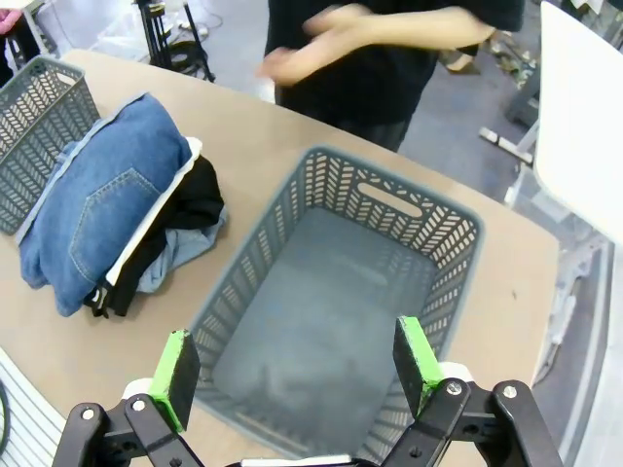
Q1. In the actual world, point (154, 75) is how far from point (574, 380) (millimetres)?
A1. 1917

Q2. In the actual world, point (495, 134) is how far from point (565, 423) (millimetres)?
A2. 1548

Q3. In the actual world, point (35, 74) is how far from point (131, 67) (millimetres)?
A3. 223

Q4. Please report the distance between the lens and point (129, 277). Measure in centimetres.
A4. 37.5

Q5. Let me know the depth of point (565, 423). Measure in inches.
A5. 44.5

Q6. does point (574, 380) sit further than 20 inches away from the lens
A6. yes

